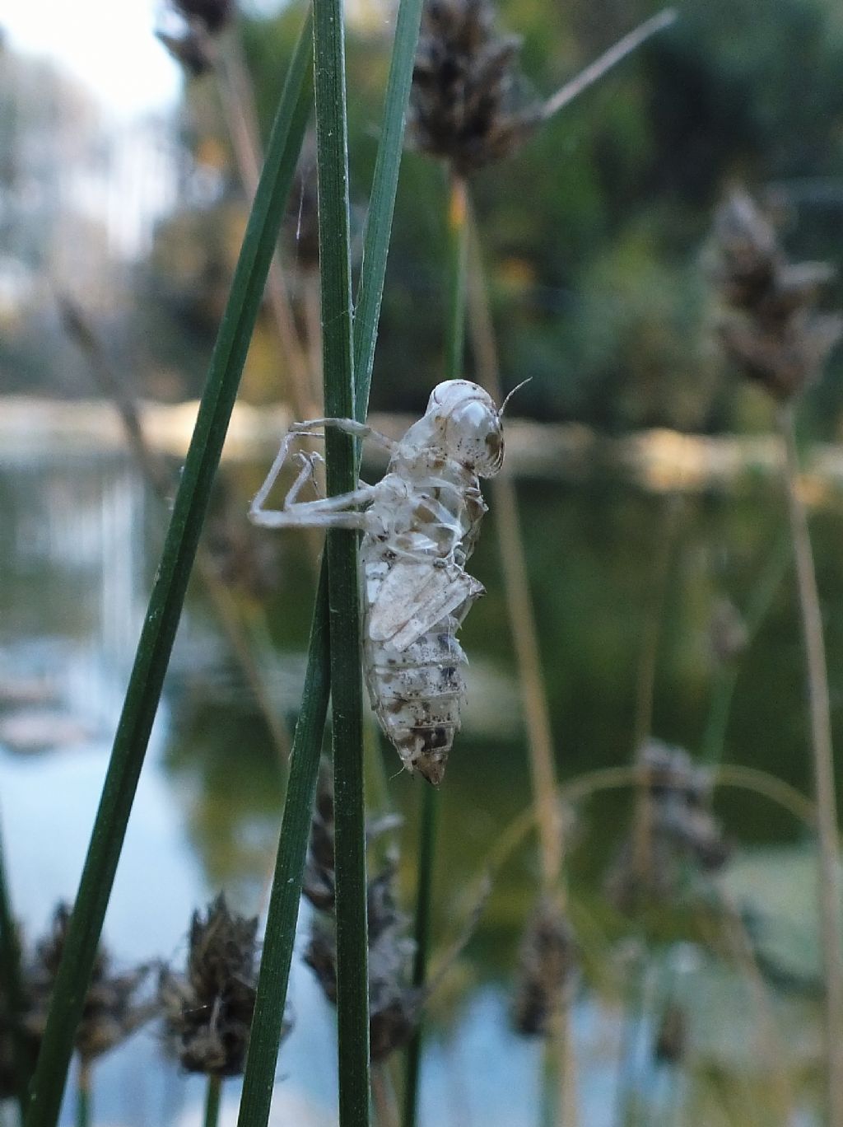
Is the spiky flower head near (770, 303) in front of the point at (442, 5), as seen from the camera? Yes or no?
No.

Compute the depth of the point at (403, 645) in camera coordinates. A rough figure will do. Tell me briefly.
Depth: 124 millimetres.

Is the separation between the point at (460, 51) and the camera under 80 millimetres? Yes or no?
No.

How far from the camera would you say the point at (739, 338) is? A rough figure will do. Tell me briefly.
Roughly 205 millimetres.

